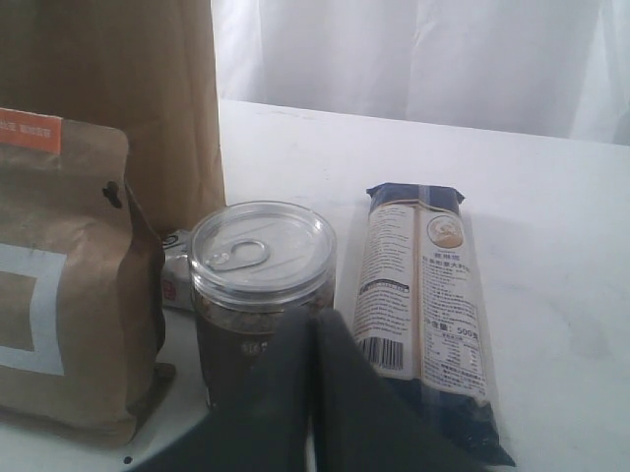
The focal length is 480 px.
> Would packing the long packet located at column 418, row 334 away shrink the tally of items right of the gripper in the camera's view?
yes
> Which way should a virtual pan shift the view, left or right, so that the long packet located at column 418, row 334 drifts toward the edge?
left
